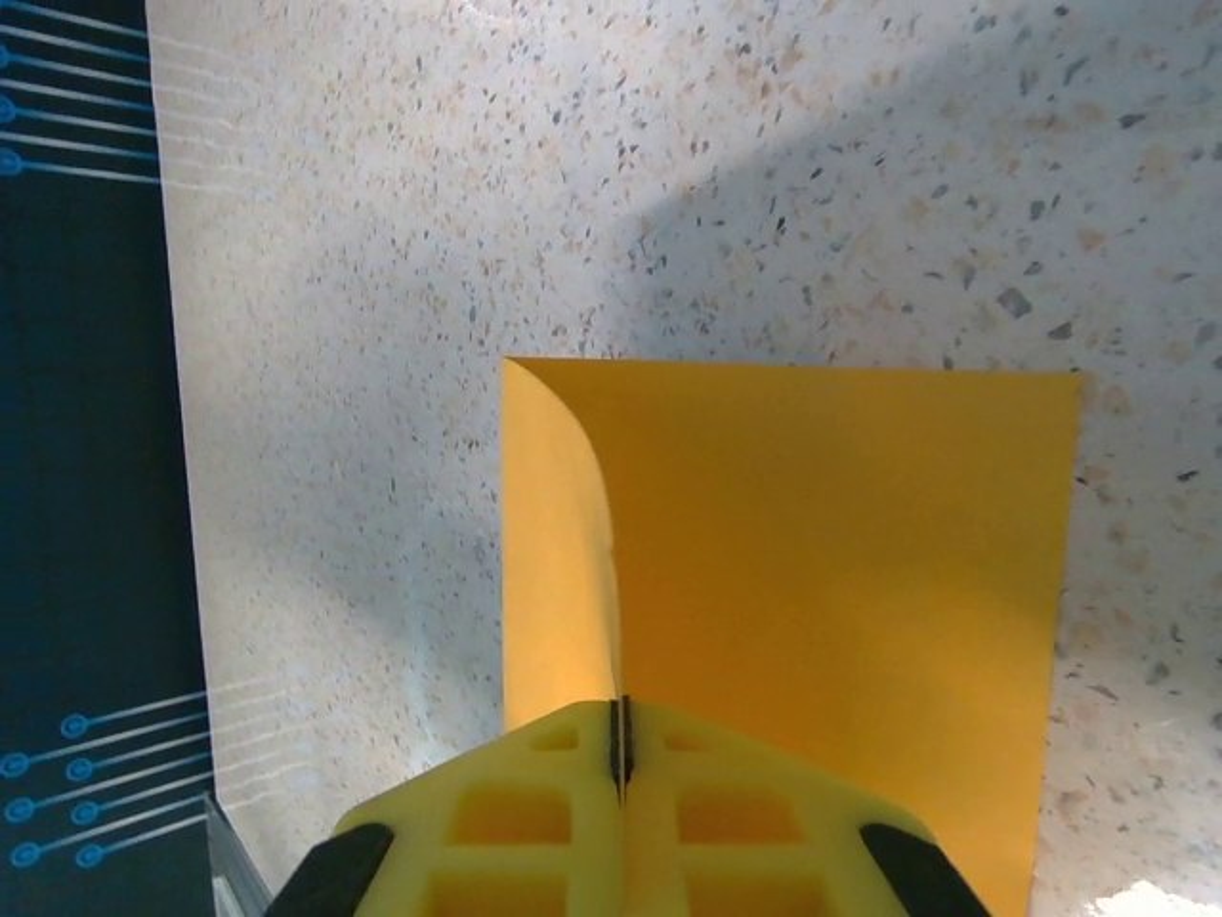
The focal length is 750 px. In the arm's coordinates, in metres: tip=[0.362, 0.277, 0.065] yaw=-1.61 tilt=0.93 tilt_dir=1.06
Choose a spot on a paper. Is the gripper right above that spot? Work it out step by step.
Paper: pixel (841, 574)
Going straight down, the gripper lands at: (811, 671)
Error right in the picture ≈ 0.001 m
Error up in the picture ≈ 0.015 m
Picture right, in the arm's axes = (cos(yaw), sin(yaw)) = (cos(-1.61), sin(-1.61)) = (-0.039, -0.999)
Picture up, in the arm's axes = (-sin(yaw), cos(yaw)) = (0.999, -0.039)
Move = error right * picture right + error up * picture up = 0.001 * (-0.039, -0.999) + 0.015 * (0.999, -0.039) = (0.015, -0.002) m
Target = tip + move = (0.362, 0.277) + (0.015, -0.002) = (0.377, 0.275) m
Distance to move = sqrt(0.015^2 + (-0.002)^2) = 0.015 m
Lined up (within 0.02 m)? 0.015 < 0.02, so yes
